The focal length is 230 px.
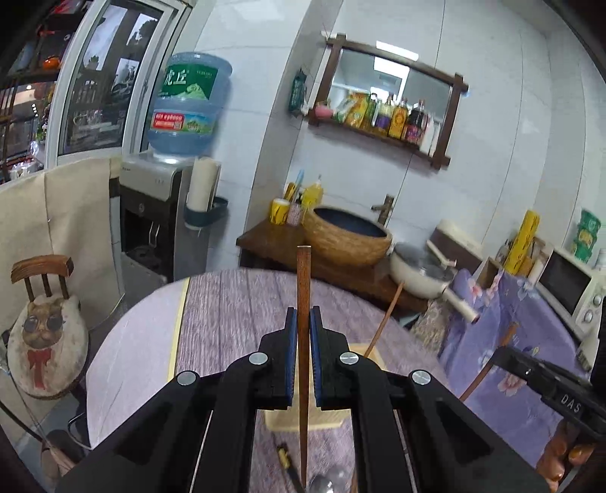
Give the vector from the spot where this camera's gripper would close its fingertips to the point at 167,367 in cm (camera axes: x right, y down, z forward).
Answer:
(-23.6, 16.0, 18.7)

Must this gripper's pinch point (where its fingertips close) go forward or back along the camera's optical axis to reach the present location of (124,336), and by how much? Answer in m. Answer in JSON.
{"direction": "forward", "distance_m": 0.194}

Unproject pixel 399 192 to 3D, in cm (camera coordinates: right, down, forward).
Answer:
(48.3, -31.1, 107.5)

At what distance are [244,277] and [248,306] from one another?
12.2 centimetres

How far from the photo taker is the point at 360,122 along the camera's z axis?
0.921 meters

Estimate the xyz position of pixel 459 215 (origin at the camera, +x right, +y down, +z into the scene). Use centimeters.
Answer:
(83.3, -21.0, 102.8)

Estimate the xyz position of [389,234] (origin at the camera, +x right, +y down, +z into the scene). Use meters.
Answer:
(0.361, -0.084, 0.934)

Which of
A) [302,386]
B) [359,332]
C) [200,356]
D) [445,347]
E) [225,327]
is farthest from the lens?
[445,347]

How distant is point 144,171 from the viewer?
595 mm

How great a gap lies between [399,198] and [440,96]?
617mm

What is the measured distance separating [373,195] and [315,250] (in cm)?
47.2

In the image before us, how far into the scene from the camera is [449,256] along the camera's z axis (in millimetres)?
880

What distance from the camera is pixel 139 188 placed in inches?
24.52

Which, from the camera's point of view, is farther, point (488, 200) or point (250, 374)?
point (488, 200)

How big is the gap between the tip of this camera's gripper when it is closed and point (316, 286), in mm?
569

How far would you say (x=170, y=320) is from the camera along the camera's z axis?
1.350 ft

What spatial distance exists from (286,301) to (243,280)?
0.433 feet

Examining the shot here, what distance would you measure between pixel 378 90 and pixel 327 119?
322mm

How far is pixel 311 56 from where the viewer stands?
769 mm

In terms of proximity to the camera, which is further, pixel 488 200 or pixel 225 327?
pixel 488 200

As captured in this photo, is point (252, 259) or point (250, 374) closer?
point (250, 374)

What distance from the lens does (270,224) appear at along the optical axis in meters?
1.065

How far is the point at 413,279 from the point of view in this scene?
2.478 feet

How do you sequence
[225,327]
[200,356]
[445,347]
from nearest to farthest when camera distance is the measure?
[200,356] → [225,327] → [445,347]

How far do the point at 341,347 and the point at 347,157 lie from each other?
113.3 centimetres

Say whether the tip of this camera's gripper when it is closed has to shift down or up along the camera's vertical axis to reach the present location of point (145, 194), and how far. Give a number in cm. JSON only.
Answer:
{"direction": "up", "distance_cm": 23.6}

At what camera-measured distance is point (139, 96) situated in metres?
0.578
